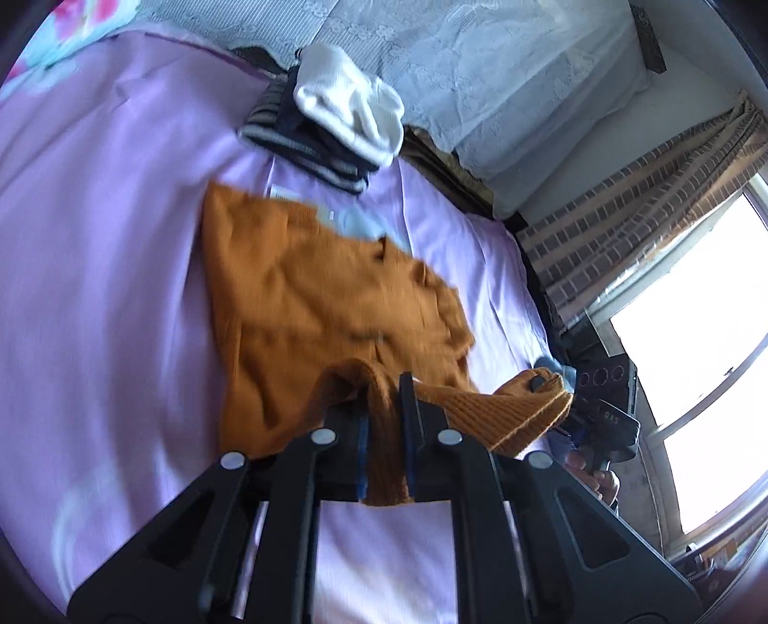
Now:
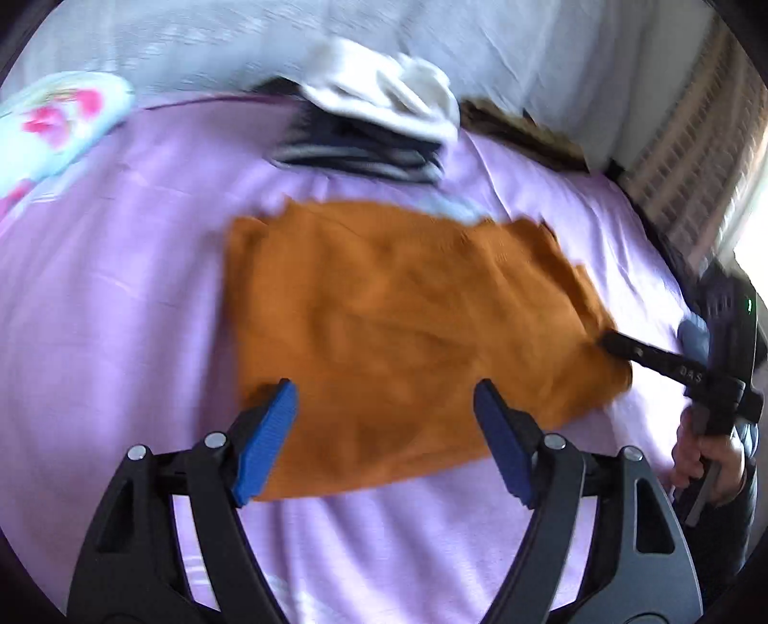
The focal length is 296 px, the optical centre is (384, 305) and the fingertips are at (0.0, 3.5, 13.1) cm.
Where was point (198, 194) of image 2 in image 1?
[178, 143]
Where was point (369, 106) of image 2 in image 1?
[337, 120]
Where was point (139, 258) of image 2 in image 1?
[126, 188]
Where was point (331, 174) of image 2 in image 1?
[281, 163]
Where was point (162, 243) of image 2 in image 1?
[145, 179]
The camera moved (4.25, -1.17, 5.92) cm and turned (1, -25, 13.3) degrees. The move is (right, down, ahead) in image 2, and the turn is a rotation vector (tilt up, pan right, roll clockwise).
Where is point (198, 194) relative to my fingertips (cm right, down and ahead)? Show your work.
Same point in image 1: (178, 143)
Lens distortion: too large to triangulate
Depth ≈ 21.1 cm
Right of the camera ≈ -16.4 cm
Down from the camera ≈ -9.9 cm
Offset = (right, down, depth) - fingertips = (-16.4, -9.9, 21.1) - (0.0, 3.5, 13.1) = (-16.4, -13.4, 8.0) cm
Would closing now pinch that exact spot? no
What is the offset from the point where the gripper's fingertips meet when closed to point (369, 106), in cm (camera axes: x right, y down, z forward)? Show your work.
Same point in image 1: (337, 120)
Lens distortion: too large to triangulate
Depth ≈ 24.0 cm
Right of the camera ≈ -1.4 cm
Down from the camera ≈ -19.4 cm
Offset = (right, down, depth) - fingertips = (-1.4, -19.4, 24.0) - (0.0, 3.5, 13.1) = (-1.4, -22.9, 10.9) cm
Would closing now pinch that exact spot? no
